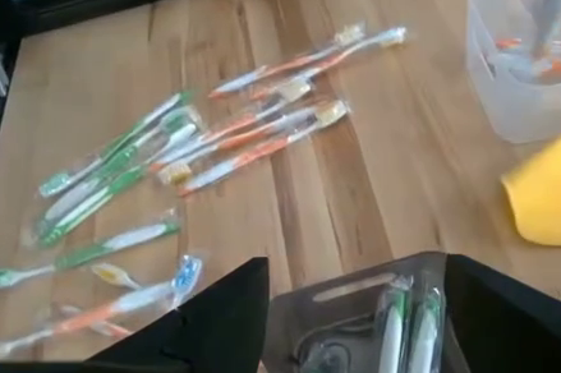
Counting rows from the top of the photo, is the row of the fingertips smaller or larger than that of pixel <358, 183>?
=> Larger.
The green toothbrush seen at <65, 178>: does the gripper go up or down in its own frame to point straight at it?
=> Down.
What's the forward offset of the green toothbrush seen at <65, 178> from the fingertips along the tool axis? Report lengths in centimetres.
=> Around 30.8cm.
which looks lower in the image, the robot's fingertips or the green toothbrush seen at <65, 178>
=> The robot's fingertips.
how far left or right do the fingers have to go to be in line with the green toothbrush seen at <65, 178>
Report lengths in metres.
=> Left by 0.279m.
